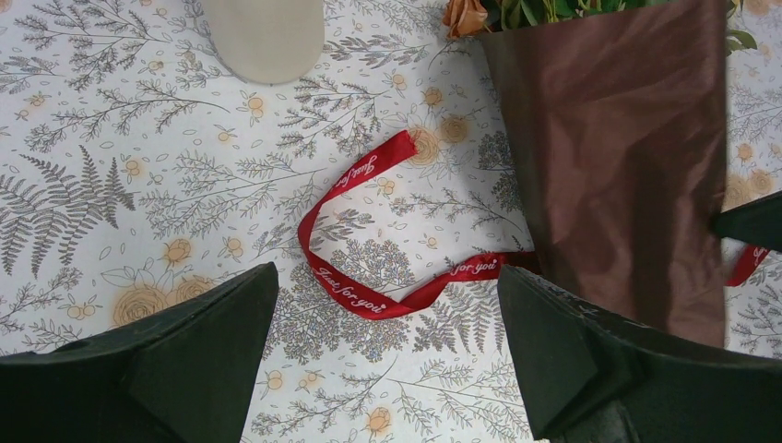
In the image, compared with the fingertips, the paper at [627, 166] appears higher.
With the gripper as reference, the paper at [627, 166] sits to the right.
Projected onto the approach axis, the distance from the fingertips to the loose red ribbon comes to 92mm.
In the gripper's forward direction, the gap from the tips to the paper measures 138mm.
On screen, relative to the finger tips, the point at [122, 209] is higher.
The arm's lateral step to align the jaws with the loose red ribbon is 26mm left.
